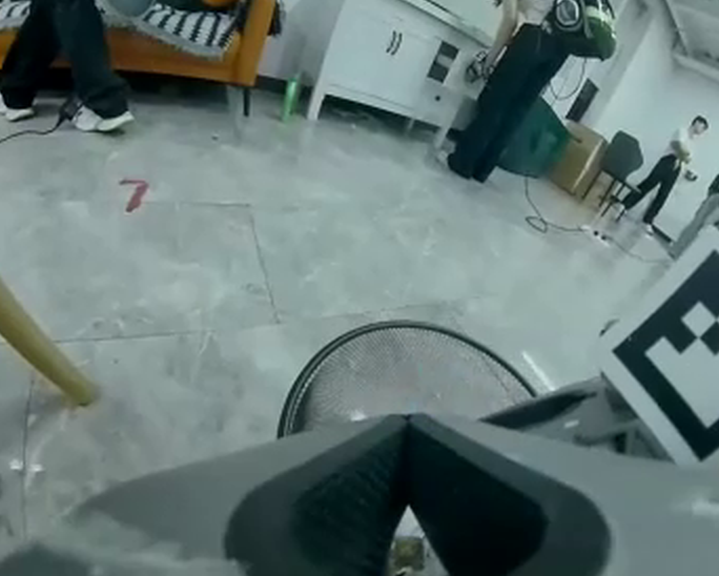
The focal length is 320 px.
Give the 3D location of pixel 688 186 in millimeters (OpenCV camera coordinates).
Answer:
(4390, -1289, 2842)

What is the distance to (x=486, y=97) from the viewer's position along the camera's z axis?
4.428 feet

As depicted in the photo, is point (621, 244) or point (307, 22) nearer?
point (307, 22)

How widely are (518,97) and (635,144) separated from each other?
1.749 m

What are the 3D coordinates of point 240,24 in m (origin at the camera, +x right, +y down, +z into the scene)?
(-0.497, -1.017, 0.989)

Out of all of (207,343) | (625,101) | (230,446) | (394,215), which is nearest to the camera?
(230,446)

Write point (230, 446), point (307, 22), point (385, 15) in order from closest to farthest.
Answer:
1. point (230, 446)
2. point (385, 15)
3. point (307, 22)

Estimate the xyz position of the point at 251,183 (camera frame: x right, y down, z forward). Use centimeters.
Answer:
(-31.5, -29.3, 87.2)

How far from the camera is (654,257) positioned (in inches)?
81.25

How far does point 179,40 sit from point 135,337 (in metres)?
1.118

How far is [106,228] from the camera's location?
22.82 inches

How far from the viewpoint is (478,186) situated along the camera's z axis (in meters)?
1.598

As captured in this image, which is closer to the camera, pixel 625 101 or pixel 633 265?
pixel 633 265

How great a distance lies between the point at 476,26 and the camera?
1914 millimetres

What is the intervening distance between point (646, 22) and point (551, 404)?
15.671 feet

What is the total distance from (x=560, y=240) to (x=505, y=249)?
56.6 centimetres

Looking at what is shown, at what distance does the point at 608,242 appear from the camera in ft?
5.742

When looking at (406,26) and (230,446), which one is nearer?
(230,446)

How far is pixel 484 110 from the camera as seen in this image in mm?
1387

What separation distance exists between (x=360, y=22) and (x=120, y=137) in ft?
3.836

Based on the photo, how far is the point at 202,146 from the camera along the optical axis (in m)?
0.962

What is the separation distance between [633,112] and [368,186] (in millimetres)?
4456

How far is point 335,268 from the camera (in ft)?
2.357
